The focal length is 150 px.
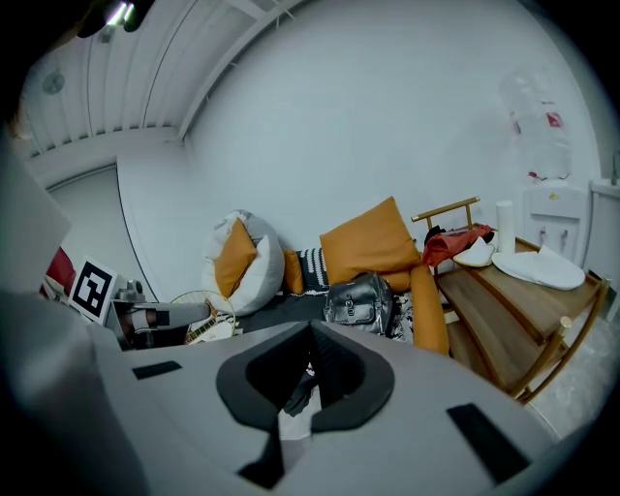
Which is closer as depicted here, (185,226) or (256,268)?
(256,268)

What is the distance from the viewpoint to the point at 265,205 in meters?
1.18

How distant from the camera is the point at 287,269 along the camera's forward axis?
107.9 cm

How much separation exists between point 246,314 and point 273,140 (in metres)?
1.30

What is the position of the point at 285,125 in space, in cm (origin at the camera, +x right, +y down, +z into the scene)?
(-18.4, -88.9, 87.3)

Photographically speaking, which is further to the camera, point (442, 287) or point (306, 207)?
point (306, 207)

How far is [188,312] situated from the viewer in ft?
0.40

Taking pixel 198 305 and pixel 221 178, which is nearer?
pixel 198 305

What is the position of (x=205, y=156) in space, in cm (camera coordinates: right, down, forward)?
(-130.7, -114.1, 141.9)

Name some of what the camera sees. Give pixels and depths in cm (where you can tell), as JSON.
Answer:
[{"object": "wooden bench", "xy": [504, 330]}, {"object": "backpack", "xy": [360, 303], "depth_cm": 54.9}]

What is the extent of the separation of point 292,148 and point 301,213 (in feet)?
1.56

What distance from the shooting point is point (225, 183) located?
135.6 centimetres

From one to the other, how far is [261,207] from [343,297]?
1005 millimetres

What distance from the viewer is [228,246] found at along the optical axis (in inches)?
38.26

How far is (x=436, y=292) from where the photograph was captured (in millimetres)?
432

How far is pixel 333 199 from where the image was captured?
35.54 inches

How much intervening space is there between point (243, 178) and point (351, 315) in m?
1.37

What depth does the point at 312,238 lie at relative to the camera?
42.58 inches
